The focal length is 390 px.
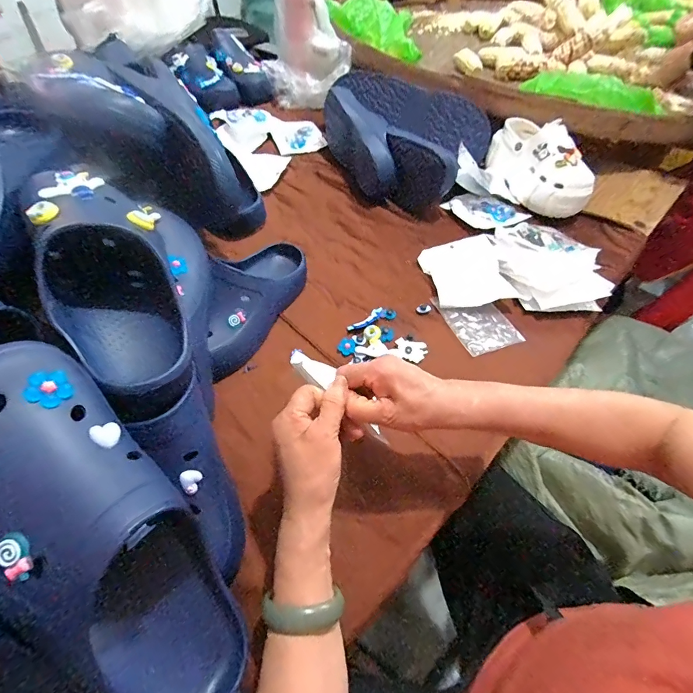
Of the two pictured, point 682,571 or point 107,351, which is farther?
point 682,571

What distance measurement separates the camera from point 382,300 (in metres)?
0.601

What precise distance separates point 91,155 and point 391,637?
27.94 inches

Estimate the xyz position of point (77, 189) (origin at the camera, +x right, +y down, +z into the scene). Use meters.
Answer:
(-0.255, -0.149, 0.369)

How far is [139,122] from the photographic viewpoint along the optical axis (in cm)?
48.4

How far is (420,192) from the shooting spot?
0.721 m

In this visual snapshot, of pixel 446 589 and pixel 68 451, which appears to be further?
pixel 446 589

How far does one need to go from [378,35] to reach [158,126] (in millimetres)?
840

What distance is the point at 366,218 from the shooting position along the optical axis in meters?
0.723

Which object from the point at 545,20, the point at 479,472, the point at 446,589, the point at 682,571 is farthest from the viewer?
the point at 545,20

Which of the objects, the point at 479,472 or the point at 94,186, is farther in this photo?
the point at 479,472

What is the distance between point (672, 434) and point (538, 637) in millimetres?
227

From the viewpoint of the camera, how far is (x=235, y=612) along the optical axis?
11.87 inches

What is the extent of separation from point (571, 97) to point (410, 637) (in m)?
0.995

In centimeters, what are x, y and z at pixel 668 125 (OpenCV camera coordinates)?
(64.1, -44.1, 77.5)

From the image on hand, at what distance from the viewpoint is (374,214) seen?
728 millimetres

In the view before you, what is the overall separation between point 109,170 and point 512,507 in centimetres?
70.7

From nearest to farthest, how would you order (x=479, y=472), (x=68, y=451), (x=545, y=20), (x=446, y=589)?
(x=68, y=451)
(x=479, y=472)
(x=446, y=589)
(x=545, y=20)

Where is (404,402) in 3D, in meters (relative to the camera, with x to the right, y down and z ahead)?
(0.050, 0.049, 0.337)

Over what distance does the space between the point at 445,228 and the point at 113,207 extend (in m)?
0.527

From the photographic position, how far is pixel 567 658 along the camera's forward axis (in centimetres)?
30.7

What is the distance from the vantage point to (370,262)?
2.153 feet

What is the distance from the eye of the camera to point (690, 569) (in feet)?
2.217
